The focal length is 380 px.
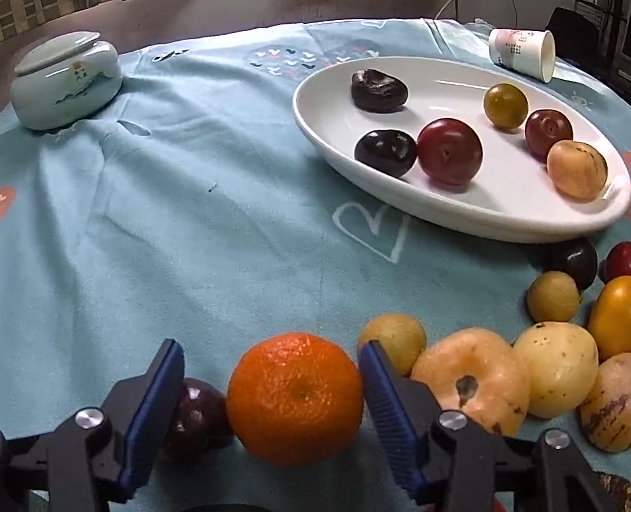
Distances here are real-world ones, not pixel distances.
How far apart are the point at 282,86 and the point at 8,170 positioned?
280 mm

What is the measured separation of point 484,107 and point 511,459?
0.285 metres

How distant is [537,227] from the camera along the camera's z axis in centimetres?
15.0

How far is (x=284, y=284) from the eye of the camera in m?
0.171

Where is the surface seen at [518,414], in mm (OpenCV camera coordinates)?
(67, 51, 101)

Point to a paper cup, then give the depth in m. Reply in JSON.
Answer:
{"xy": [522, 53], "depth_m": 0.379}

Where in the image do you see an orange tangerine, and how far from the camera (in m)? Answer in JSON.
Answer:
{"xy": [295, 398], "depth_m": 0.100}

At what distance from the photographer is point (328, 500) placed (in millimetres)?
107

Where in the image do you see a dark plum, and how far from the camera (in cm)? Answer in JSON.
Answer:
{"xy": [194, 416], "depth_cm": 10.5}

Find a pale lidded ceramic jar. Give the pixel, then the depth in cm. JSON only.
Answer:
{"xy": [66, 81], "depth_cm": 28.4}

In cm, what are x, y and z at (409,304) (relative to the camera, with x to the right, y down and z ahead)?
(4.2, 2.2, 16.4)

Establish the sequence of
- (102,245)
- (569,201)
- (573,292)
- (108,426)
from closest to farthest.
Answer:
(108,426)
(573,292)
(102,245)
(569,201)

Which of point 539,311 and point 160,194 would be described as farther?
point 160,194

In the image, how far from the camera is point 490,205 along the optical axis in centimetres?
20.5

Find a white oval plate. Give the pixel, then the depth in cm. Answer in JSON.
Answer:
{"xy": [503, 218], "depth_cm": 15.2}

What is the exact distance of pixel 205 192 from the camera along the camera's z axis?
21.8 cm

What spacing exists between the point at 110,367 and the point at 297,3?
41.39 inches

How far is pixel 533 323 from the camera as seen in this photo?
15.3cm

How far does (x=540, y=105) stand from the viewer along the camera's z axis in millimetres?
285

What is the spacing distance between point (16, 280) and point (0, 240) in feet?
0.176

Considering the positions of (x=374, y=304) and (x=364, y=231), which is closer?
(x=374, y=304)

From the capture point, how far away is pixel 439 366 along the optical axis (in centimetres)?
12.0
